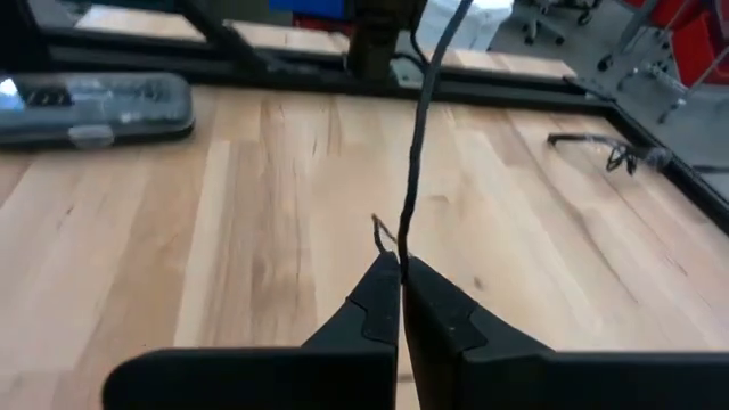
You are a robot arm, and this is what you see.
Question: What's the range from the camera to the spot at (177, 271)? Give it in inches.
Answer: 10 inches

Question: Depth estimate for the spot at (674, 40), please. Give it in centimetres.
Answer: 247 centimetres

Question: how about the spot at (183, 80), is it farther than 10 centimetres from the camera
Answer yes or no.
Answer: Yes

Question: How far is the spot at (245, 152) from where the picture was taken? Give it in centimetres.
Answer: 35 centimetres

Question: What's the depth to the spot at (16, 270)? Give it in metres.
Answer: 0.23 metres

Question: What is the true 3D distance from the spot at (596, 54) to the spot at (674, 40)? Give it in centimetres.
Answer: 63 centimetres

